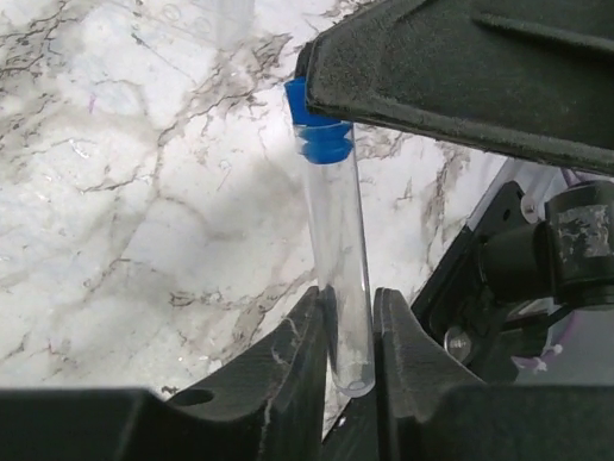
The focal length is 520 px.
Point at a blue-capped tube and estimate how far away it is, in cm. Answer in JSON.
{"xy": [325, 136], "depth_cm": 10.5}
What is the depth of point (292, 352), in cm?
9.5
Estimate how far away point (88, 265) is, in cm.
25.1
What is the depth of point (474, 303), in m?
0.427
